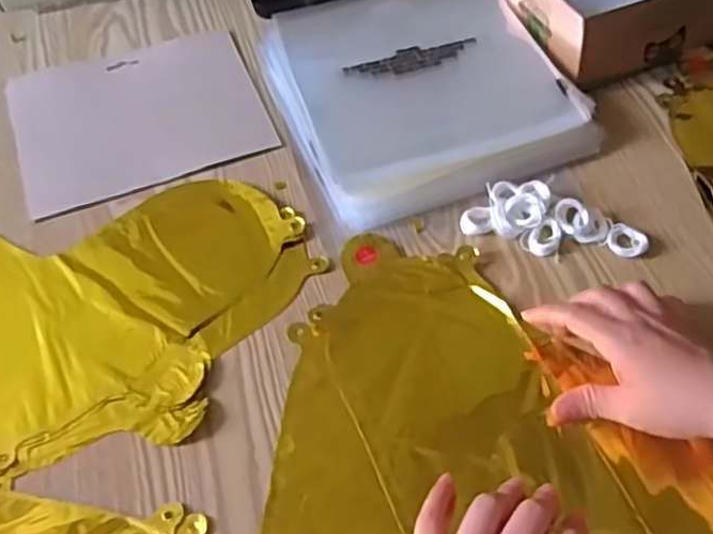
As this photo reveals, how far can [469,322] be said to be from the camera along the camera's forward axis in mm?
482

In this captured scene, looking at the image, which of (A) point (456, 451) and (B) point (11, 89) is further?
(B) point (11, 89)

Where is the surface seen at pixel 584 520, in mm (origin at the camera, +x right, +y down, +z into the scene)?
(128, 143, 398)

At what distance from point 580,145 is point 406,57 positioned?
0.548ft

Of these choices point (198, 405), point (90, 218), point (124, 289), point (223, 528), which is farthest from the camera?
point (90, 218)

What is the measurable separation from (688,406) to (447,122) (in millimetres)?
289

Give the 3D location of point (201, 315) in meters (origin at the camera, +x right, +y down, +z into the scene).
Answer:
(-0.103, 0.034, 0.515)

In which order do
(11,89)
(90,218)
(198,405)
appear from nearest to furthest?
(198,405)
(90,218)
(11,89)

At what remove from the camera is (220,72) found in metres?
0.684

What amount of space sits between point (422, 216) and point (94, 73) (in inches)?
13.39

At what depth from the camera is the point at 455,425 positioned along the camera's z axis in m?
0.443

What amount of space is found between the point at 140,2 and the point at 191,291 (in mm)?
369

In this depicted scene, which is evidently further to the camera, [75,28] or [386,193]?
[75,28]

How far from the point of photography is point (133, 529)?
428mm

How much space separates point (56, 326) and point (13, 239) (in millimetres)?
94

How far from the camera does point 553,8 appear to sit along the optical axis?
59.4 cm

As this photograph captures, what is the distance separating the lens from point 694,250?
50.5 centimetres

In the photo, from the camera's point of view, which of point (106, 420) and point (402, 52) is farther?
point (402, 52)

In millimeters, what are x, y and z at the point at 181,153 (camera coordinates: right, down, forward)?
(-141, -92, 629)

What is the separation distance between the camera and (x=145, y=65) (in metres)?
0.696

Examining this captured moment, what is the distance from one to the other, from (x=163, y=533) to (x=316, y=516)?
0.086 meters

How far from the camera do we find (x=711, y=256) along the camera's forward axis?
0.499 metres

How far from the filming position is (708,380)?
1.253ft
